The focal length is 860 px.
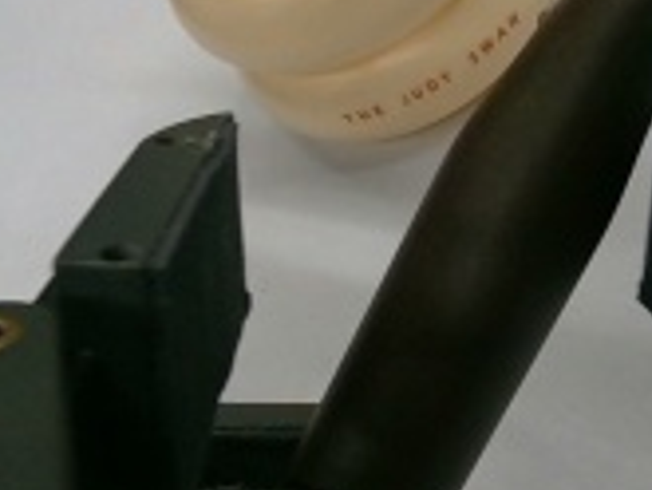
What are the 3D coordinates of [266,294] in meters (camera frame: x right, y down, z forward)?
(-0.016, 0.014, 0.244)

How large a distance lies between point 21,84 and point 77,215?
10.2cm

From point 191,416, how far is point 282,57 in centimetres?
14.6

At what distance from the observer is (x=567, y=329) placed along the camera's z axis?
0.624 ft

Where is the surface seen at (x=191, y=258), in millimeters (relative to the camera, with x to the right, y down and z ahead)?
(-13, 1, 83)

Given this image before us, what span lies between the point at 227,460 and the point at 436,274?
33 mm

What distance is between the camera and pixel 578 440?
0.581ft

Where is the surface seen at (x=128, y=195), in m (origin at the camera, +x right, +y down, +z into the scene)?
(-0.019, -0.005, 0.087)

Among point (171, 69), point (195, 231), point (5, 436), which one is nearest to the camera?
point (5, 436)

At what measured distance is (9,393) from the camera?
0.067m

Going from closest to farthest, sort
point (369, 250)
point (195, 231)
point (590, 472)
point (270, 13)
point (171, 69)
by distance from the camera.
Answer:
point (195, 231), point (590, 472), point (270, 13), point (369, 250), point (171, 69)

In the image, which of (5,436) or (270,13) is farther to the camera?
(270,13)

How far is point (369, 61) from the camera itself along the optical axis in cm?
21.6

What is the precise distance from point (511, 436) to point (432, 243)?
104mm

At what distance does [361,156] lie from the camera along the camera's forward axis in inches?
9.87

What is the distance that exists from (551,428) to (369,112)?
0.307ft

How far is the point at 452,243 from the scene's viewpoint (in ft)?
0.306

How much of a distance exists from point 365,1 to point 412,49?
0.020 m

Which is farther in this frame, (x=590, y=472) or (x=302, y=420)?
(x=590, y=472)

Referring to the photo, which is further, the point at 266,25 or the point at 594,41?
the point at 266,25

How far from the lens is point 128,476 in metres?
0.079

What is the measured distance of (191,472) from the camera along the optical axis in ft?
0.271

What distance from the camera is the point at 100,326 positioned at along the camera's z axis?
0.247 feet
